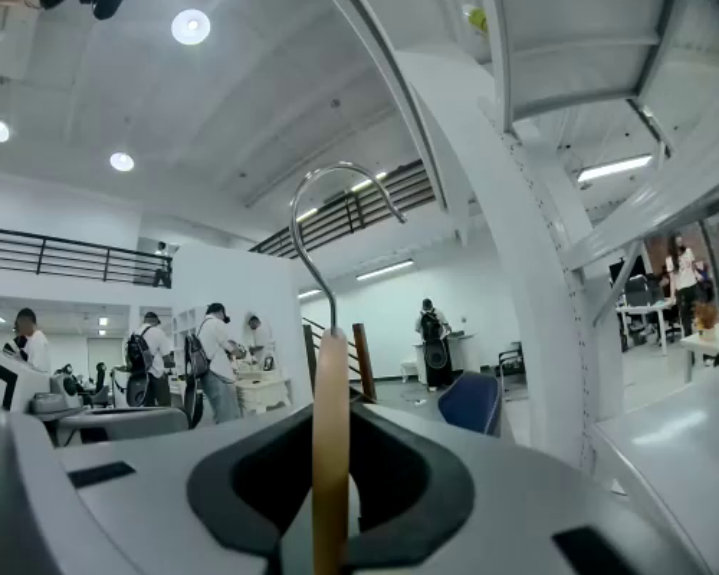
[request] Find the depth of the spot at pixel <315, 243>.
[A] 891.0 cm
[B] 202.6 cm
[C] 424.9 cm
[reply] C
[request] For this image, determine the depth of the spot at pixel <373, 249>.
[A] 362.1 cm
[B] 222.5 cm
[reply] A
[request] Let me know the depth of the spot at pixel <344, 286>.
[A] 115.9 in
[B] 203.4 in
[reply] B
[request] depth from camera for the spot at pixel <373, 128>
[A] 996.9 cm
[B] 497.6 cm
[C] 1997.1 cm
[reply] B
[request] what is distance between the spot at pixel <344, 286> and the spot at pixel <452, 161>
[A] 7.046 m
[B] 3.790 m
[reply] B
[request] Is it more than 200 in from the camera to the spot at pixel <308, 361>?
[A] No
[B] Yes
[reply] A
